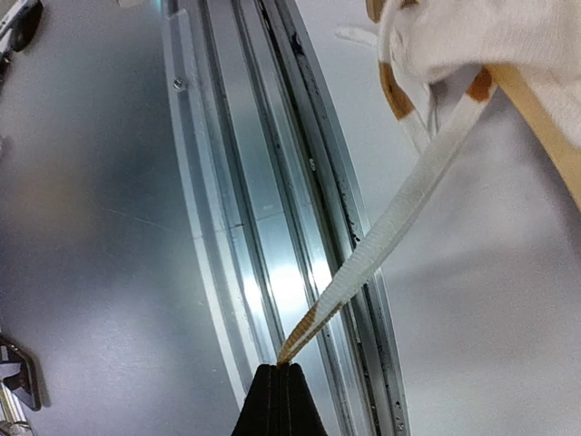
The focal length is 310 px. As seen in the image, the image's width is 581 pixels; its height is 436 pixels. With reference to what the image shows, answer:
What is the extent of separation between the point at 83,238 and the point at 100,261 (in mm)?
34

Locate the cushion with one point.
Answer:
[517,35]

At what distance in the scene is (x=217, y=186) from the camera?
20.8 centimetres

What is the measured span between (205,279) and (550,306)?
0.239 m

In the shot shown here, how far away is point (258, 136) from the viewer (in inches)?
8.03

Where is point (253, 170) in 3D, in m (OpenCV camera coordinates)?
(-0.020, -0.032, 0.204)

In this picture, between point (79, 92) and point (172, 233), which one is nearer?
point (172, 233)

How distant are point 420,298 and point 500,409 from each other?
0.108 meters

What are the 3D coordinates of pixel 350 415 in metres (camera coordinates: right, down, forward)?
(0.044, 0.131, 0.177)

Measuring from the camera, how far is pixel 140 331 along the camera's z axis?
0.745 ft

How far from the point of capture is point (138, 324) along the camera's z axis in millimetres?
228

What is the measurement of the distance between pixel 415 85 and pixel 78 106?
1.053 feet

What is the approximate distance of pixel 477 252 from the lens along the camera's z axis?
0.169 metres

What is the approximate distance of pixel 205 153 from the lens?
0.702ft

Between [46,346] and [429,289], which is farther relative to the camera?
[46,346]

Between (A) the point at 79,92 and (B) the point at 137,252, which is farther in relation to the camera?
(A) the point at 79,92

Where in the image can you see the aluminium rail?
(241, 182)

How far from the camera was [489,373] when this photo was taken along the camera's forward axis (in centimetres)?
15.9

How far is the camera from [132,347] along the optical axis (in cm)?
22.9

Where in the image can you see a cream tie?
(398, 213)
